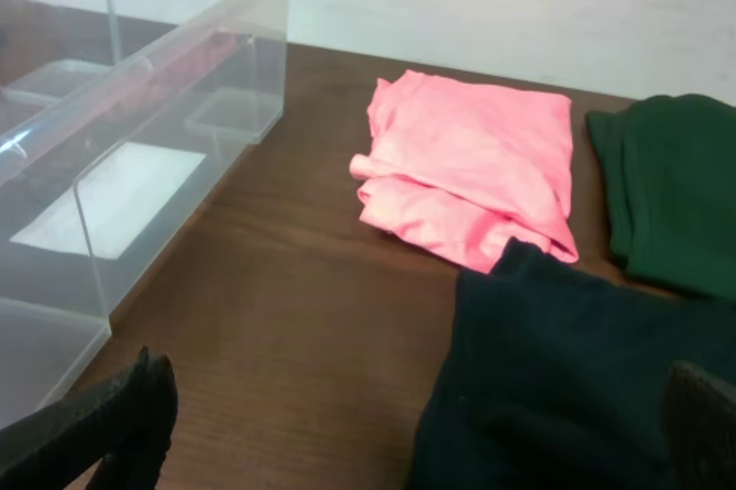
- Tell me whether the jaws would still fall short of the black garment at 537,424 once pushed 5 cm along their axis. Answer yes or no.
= yes
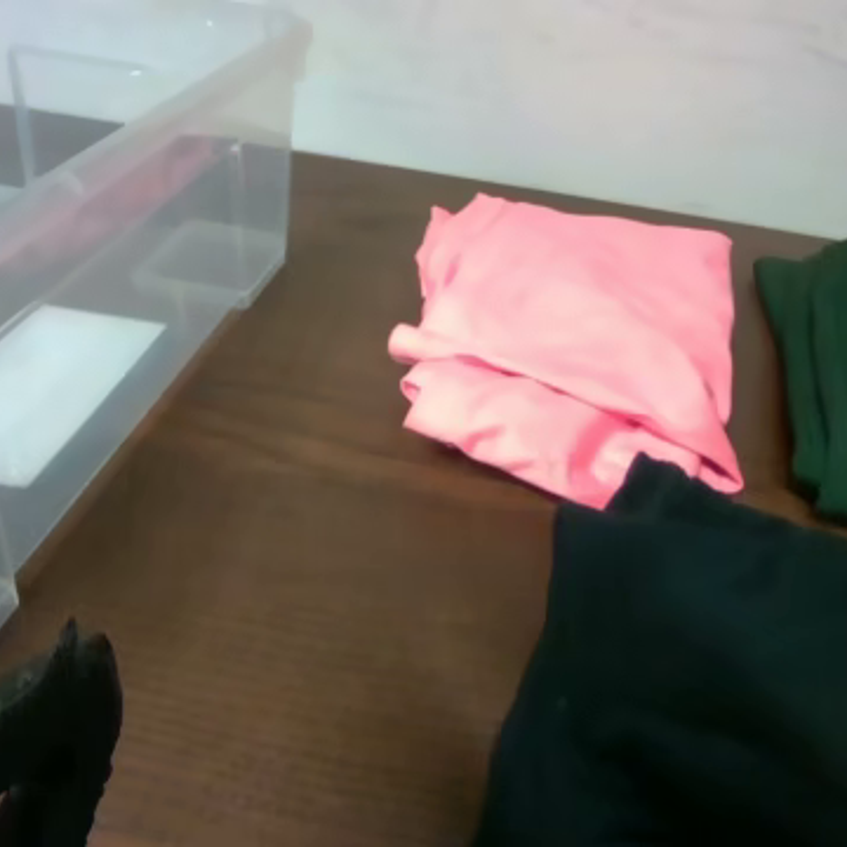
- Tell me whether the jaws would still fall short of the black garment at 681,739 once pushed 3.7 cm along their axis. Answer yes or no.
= yes
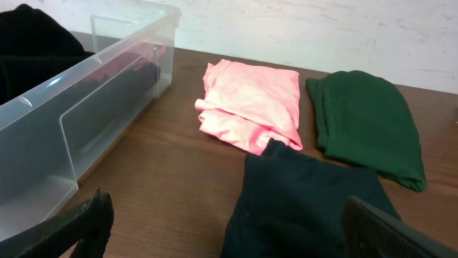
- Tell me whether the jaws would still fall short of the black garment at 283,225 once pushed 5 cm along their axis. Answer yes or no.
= yes
